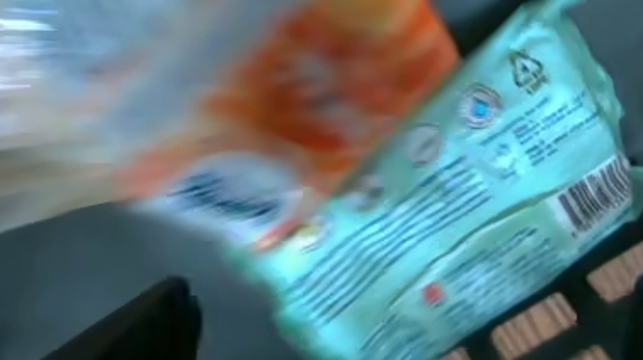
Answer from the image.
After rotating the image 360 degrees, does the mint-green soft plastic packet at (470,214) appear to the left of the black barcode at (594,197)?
yes
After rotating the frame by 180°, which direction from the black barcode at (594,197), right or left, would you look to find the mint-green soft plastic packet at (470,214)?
right
